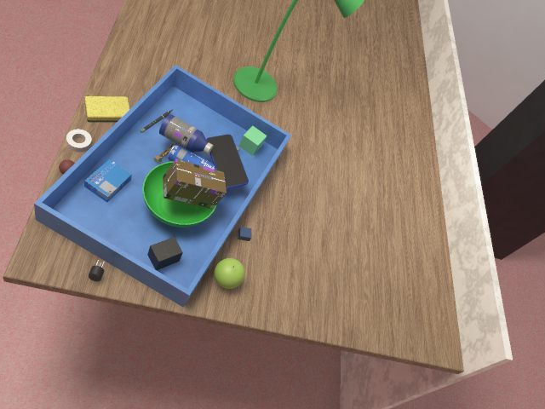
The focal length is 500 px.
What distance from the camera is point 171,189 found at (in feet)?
3.952

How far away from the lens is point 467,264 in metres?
1.463

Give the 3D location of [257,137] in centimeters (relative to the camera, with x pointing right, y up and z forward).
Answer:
(-4.4, 19.6, 147.9)

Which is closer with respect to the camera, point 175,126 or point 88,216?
point 88,216

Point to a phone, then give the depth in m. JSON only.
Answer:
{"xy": [227, 160], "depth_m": 1.380}

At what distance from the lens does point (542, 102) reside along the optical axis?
197.7 cm

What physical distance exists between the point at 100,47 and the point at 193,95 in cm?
132.7

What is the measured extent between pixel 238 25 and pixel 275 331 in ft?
3.645

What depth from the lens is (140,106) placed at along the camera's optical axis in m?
1.378

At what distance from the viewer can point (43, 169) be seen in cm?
213.9

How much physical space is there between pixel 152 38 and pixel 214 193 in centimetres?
67.8

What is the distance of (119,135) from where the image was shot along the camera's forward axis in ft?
4.455

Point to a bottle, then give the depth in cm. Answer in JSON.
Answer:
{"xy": [185, 135], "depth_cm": 133.3}

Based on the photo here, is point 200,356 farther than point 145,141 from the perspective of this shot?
Yes

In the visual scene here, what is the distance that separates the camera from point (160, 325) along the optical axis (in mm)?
1956

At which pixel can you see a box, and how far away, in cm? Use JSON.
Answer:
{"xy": [107, 180], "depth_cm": 127.2}

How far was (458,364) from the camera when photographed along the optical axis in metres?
1.361

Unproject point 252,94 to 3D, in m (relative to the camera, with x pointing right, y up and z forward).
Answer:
(-0.065, 0.354, 1.619)

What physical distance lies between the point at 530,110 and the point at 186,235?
1.545 m

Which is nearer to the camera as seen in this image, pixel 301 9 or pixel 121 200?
pixel 121 200
